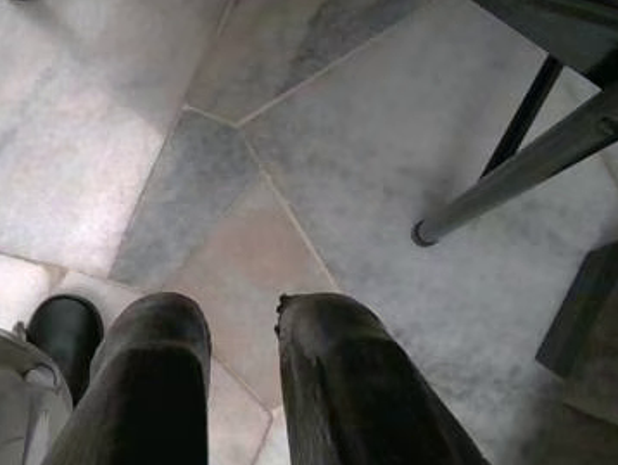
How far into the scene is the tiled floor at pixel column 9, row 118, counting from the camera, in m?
0.602
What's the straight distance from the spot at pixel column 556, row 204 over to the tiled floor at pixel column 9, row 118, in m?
0.543
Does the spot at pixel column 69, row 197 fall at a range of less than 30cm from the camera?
No.
